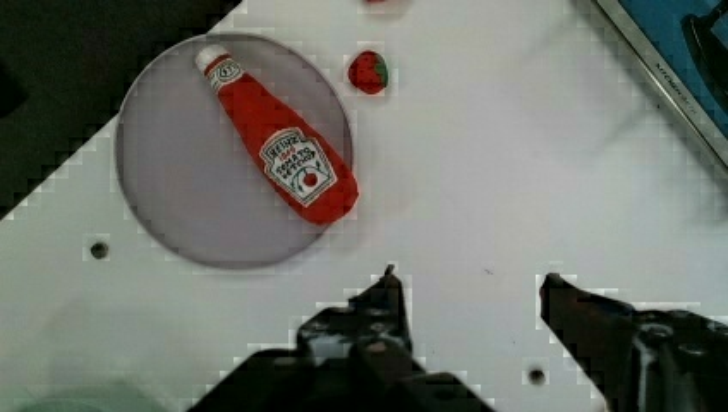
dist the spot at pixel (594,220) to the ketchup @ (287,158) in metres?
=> approx 0.328 metres
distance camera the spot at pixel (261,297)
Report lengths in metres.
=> About 0.544 metres.
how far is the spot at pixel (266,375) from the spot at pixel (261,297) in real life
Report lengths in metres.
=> Looks like 0.459 metres.
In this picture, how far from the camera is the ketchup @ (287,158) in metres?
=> 0.484 metres from the camera.
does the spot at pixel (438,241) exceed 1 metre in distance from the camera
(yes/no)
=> No
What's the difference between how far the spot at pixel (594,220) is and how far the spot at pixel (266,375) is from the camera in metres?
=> By about 0.462 metres.
